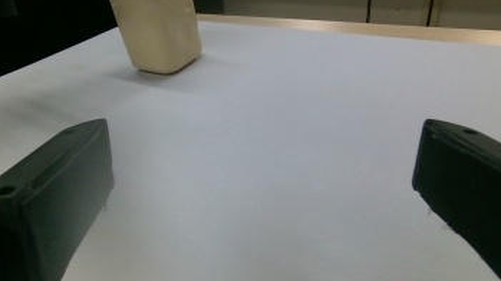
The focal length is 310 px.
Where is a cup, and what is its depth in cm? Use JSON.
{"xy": [157, 23], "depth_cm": 37.1}
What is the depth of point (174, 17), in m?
0.382
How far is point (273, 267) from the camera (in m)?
0.174
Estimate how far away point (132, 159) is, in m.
0.275
